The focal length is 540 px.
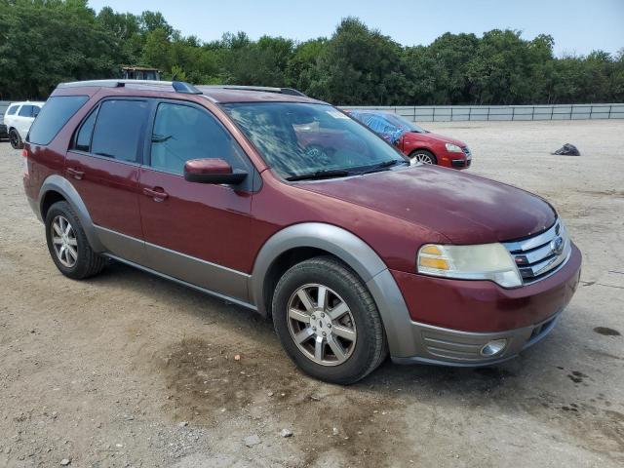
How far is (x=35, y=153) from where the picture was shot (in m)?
5.23

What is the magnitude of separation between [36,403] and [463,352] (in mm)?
2431

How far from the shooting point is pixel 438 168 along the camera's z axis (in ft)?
13.8

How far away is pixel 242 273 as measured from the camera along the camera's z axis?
11.7 feet

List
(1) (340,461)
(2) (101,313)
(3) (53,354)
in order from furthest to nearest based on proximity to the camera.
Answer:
(2) (101,313), (3) (53,354), (1) (340,461)

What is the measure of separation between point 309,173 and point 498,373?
176 centimetres

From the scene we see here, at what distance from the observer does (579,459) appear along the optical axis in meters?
2.60

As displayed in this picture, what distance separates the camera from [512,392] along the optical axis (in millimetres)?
3201

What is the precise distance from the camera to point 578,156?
52.5ft

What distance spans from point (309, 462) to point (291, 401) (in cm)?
54

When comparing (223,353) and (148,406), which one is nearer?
(148,406)

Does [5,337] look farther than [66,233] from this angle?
No

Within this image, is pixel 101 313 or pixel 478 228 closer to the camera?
pixel 478 228

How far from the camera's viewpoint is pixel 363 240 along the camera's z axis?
300 centimetres

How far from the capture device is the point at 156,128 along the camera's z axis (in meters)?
4.11

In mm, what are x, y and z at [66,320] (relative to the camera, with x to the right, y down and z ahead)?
(-1930, 679, 4242)

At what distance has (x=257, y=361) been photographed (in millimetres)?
3602

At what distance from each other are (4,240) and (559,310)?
621 centimetres

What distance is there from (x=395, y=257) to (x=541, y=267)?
0.87m

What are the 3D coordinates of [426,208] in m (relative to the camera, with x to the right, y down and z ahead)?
(0.65, -0.15, 3.07)

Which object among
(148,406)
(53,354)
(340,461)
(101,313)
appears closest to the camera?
(340,461)

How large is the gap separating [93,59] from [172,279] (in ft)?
197

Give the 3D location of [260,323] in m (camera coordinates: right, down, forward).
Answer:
(-0.40, 0.70, 4.22)
